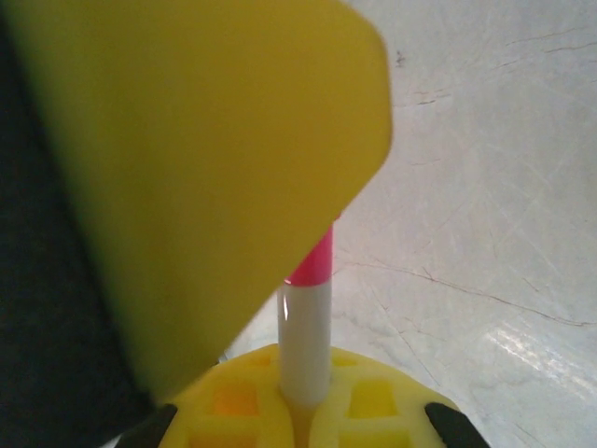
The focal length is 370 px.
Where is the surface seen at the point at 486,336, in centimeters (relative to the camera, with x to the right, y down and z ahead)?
(7.9, 4.5, 14.9)

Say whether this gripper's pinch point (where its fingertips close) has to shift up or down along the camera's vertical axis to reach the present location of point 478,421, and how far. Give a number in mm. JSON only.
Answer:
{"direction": "down", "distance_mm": 49}

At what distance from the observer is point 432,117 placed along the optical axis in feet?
0.526

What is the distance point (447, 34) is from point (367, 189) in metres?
0.083

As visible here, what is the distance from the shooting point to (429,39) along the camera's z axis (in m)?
0.157

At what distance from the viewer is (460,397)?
0.535 feet

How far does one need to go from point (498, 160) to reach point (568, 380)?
8.0 centimetres

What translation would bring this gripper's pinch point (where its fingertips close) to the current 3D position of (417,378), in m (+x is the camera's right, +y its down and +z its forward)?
(0.061, 0.043, 0.092)

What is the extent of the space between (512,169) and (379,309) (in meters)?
0.104

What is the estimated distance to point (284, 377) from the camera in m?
0.071

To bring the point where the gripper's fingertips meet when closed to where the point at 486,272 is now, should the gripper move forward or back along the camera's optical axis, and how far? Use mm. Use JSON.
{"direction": "forward", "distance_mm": 53}

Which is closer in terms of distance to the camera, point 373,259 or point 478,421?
point 478,421

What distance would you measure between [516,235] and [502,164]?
0.027 metres

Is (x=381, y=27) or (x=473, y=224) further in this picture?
(x=381, y=27)

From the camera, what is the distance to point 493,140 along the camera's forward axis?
13.7cm

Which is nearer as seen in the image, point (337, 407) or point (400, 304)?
point (337, 407)

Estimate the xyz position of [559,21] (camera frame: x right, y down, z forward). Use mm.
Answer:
(84, -64, 115)

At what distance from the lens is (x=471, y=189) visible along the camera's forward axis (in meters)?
0.148

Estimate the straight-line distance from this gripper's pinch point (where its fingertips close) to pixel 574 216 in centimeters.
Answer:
9.9

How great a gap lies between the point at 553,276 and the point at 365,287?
0.103 m

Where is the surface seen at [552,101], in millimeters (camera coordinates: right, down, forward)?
(85, -41, 119)

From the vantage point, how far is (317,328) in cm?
6.7

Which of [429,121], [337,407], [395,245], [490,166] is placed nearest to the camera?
[337,407]

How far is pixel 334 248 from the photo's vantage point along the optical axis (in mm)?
238

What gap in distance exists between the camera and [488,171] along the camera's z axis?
14.0 centimetres

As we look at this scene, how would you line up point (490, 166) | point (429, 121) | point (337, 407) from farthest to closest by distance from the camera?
point (429, 121) → point (490, 166) → point (337, 407)
